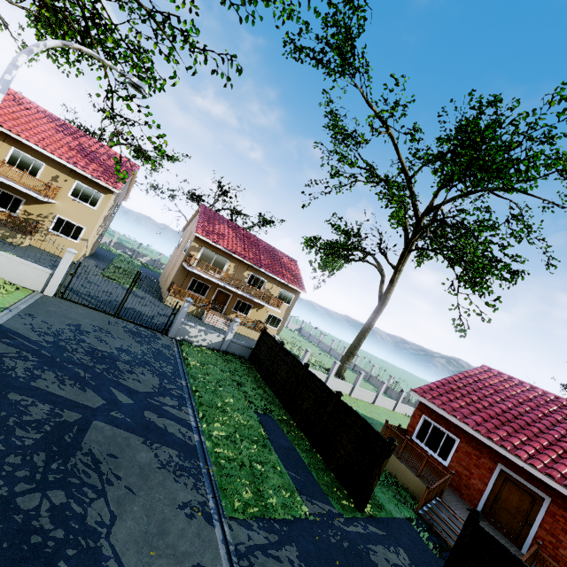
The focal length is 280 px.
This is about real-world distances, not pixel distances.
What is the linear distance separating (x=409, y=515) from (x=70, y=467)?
11.3 meters

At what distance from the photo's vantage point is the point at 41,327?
428 inches

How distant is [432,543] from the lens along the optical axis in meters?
9.53

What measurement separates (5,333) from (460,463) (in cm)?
1887

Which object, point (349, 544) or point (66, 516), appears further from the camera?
point (349, 544)

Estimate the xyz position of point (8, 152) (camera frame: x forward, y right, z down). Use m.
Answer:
(19.92, -19.33, -9.18)

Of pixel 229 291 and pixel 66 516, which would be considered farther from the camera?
pixel 229 291

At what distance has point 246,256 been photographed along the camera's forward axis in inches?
1122

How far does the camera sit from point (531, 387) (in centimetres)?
1580

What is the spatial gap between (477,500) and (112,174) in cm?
3117

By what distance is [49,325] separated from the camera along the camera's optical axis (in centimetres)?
1130

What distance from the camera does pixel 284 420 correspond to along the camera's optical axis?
43.6 feet

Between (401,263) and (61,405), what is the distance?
28.6 meters

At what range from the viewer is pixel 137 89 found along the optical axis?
25.2 ft

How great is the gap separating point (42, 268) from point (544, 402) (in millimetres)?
25896

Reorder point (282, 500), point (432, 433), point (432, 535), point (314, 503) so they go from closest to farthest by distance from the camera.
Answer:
point (282, 500) < point (314, 503) < point (432, 535) < point (432, 433)

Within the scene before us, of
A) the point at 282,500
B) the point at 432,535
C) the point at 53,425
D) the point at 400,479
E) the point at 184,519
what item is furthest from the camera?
the point at 400,479

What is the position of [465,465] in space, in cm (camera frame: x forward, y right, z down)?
(1279, 821, 821)

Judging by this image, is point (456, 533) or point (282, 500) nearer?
point (282, 500)

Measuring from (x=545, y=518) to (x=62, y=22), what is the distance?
26.7 metres

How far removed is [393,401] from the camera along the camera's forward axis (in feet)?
89.4

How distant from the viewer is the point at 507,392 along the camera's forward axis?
49.3ft

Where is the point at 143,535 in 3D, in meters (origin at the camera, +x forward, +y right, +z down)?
(5.49, -2.72, 4.88)
